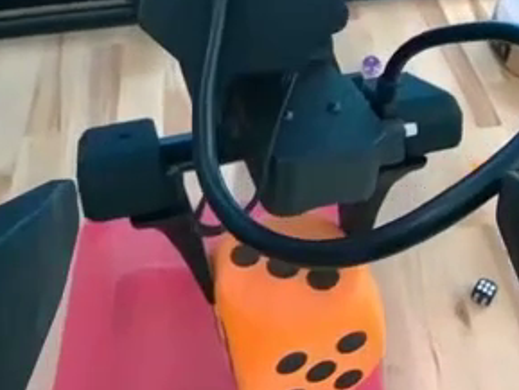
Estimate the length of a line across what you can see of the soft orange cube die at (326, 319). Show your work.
Actual span: about 6.6 cm
Edge pixels: (223, 328), (384, 314)
Span in pixels = sqrt((384 - 223)^2 + (328 - 314)^2) = 162 px
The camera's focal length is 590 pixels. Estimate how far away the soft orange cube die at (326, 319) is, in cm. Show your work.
Distance = focal length * actual span / span in pixels = 590 * 6.6 / 162 = 24.0 cm
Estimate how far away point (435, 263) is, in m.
0.44
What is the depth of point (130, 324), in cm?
42.1
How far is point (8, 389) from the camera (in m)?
0.08
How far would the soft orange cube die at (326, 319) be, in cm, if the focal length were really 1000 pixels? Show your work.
Distance = focal length * actual span / span in pixels = 1000 * 6.6 / 162 = 40.7 cm
